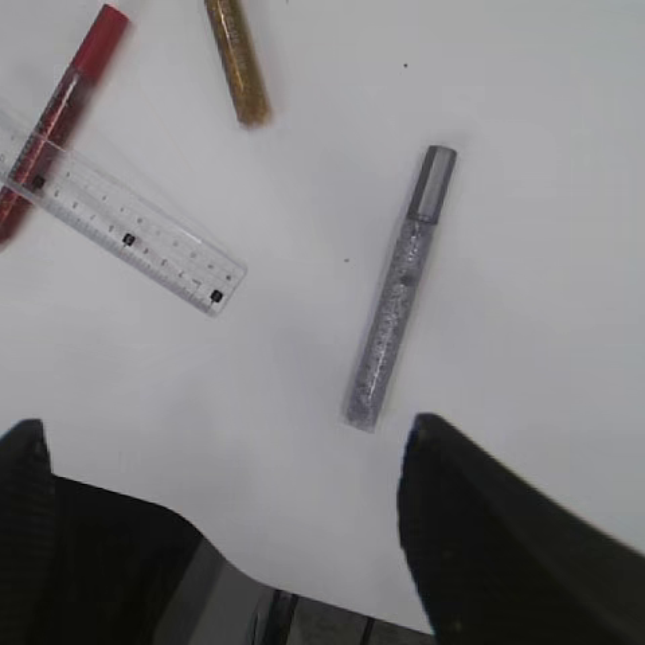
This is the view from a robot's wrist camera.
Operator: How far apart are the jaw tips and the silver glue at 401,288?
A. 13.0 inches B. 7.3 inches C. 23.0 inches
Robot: B. 7.3 inches
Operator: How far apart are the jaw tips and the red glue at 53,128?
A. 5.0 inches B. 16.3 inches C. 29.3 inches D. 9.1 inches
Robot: D. 9.1 inches
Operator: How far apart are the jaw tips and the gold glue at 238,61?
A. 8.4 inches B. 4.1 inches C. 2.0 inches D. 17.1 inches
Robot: A. 8.4 inches
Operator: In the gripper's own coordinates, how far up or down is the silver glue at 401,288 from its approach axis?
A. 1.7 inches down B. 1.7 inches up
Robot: A. 1.7 inches down
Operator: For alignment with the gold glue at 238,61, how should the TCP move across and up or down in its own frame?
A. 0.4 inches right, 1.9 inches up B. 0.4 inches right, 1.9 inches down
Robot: A. 0.4 inches right, 1.9 inches up
